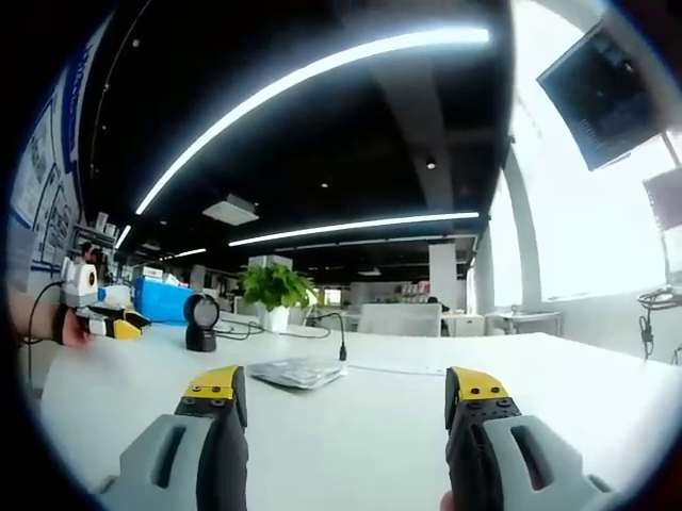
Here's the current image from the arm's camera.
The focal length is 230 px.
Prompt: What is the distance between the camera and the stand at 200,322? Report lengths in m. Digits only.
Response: 0.415

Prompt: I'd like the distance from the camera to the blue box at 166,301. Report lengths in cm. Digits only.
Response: 58.3

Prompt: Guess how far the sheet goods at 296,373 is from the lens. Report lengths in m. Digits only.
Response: 0.342

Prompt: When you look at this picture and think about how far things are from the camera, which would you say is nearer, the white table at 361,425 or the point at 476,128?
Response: white table at 361,425

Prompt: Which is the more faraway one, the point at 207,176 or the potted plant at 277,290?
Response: point at 207,176

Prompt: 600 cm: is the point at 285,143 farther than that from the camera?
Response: nope

